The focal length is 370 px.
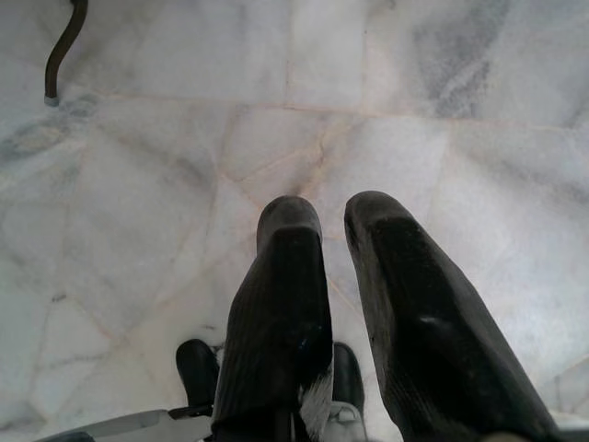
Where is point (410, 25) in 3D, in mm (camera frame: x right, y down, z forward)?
(231, -367, 709)

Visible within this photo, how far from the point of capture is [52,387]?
0.72m

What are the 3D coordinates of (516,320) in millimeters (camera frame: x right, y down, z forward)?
(373, 175, 604)

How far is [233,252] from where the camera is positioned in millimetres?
695

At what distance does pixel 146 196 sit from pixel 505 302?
691 mm

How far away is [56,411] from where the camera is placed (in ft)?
2.32

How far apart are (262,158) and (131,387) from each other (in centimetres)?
49.7

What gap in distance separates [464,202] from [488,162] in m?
0.08

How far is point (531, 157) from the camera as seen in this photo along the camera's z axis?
63.5 cm

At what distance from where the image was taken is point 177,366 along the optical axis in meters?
0.67

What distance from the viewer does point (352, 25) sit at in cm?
73.0

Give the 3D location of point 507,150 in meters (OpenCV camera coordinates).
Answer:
(0.379, -0.113, 0.643)

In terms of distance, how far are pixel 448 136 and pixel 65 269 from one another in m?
0.79

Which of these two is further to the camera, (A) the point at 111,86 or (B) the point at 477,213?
(A) the point at 111,86

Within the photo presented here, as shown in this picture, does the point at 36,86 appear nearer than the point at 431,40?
No

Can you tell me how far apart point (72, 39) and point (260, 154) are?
1.478 feet

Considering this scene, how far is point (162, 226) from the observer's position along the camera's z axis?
0.73 meters

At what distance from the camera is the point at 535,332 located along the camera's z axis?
1.958 feet

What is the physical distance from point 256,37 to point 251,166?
283mm

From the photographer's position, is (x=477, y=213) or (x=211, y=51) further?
(x=211, y=51)

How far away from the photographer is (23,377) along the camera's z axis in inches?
28.82
